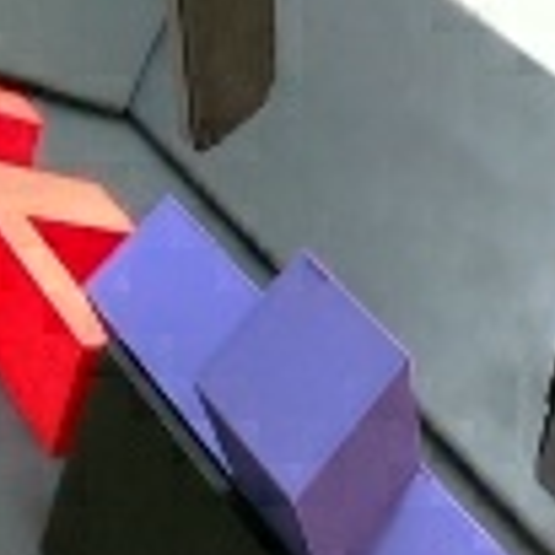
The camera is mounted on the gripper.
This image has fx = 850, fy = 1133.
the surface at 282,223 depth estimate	0.490 metres
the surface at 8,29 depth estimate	0.491 metres
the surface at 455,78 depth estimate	0.516 metres
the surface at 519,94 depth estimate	0.499 metres
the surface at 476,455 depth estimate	0.399 metres
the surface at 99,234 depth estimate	0.323 metres
